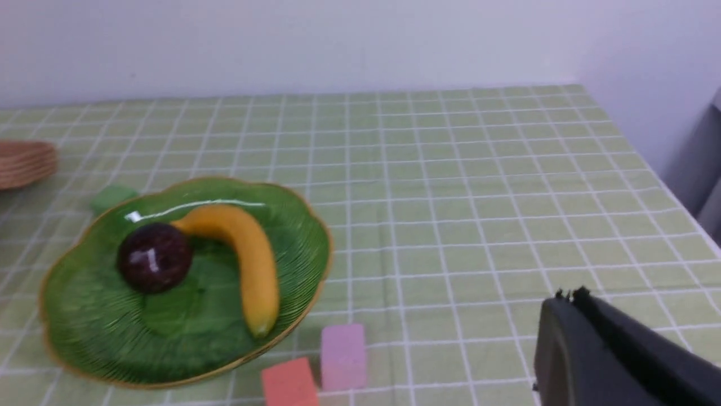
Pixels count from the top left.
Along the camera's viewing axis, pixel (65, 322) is 43.0 cm out.
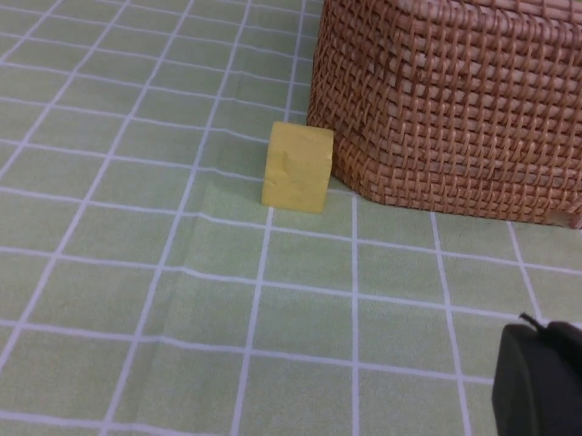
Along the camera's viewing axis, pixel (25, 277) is 26.2 cm out.
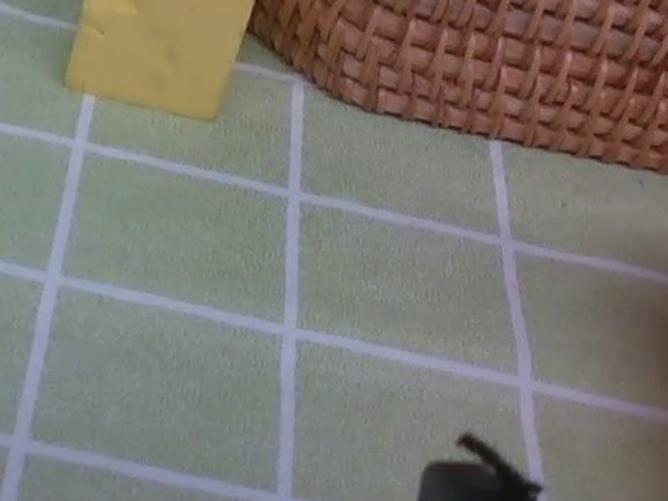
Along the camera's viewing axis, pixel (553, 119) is 33.2 cm out.
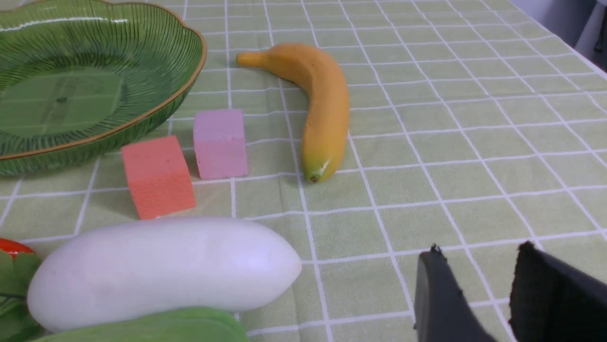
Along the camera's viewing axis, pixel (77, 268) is 19.3 cm out.
